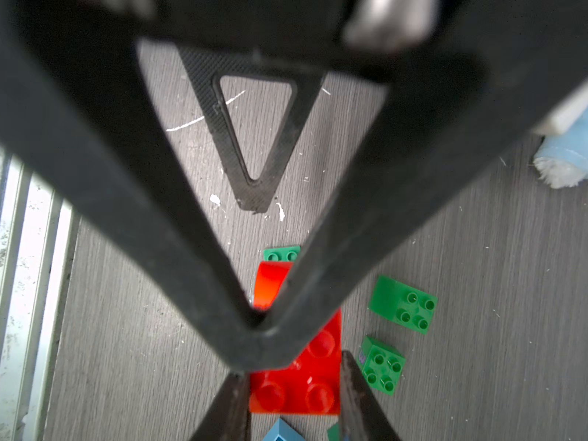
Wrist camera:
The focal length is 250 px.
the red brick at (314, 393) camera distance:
3.2 in
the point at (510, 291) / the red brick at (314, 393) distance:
9.8 in
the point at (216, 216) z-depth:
9.0 in
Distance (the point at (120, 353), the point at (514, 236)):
15.0 in
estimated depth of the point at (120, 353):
8.9 in
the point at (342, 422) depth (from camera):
3.2 in
